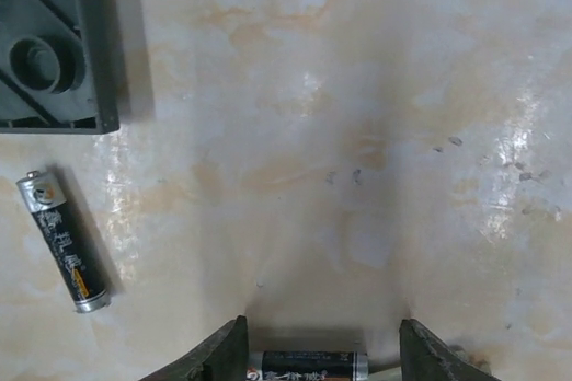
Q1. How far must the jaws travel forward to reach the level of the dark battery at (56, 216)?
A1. Around 1.5 cm.

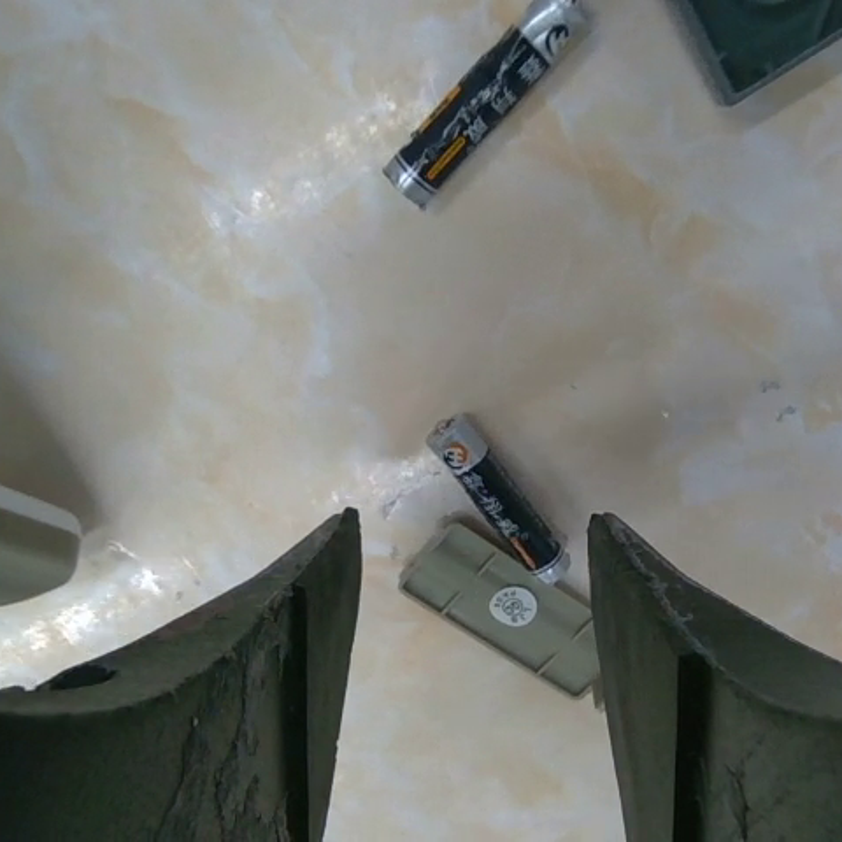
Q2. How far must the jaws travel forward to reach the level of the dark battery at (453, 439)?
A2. Around 2.0 cm.

